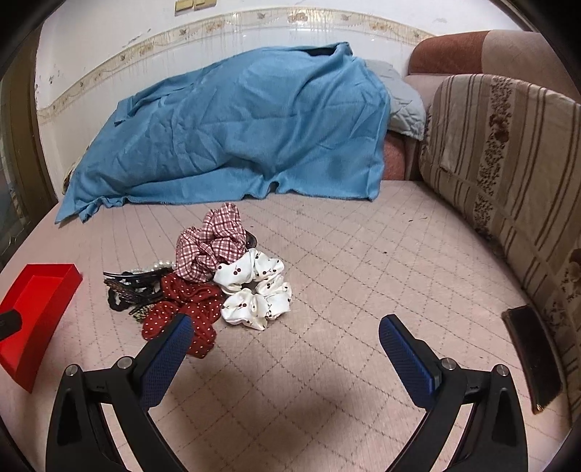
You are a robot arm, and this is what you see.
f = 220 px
- the surface at x=382, y=285 vs the surface at x=442, y=193 farther: the surface at x=442, y=193
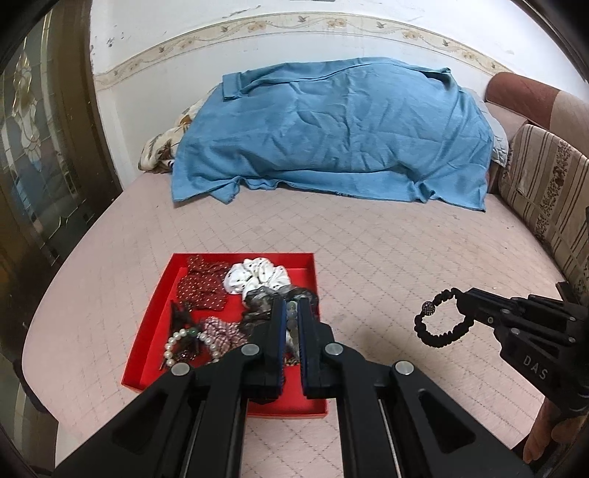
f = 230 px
- the surface at x=109, y=254 vs the surface at x=318, y=281 farther: the surface at x=109, y=254
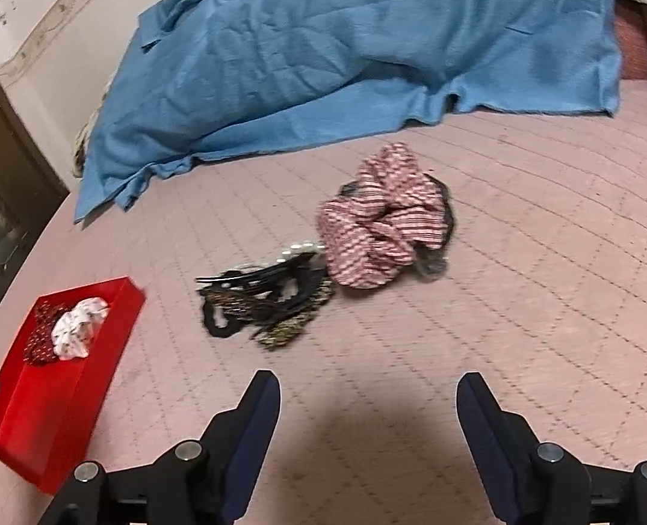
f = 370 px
- the surface at x=65, y=350 vs the surface at x=384, y=261 farther: the surface at x=65, y=350
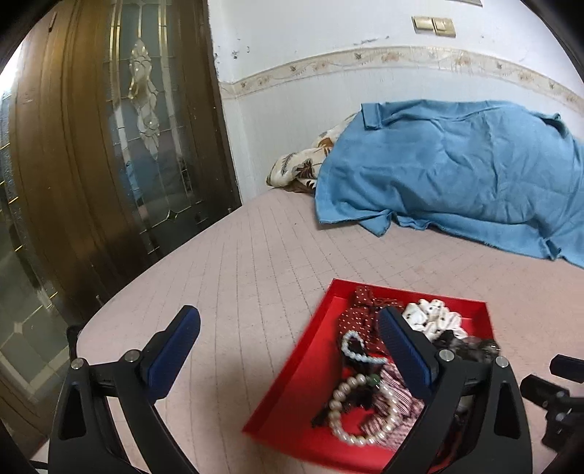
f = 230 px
- the surface at x=412, y=307 vs the surface at x=188, y=98 farther: the surface at x=188, y=98
